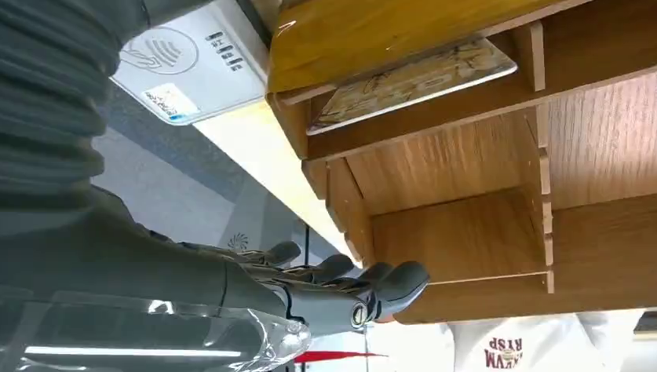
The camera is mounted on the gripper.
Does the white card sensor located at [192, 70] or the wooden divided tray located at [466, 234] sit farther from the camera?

The wooden divided tray is the more distant one.

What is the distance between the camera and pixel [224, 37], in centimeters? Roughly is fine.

That's 17 centimeters.

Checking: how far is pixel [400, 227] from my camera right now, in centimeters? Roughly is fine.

Somewhere near 23 centimeters.

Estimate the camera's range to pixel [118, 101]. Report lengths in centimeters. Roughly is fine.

141 centimeters from the camera.

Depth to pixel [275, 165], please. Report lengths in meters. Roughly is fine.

I'd say 0.32 meters.

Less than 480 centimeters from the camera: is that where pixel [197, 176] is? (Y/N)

Y

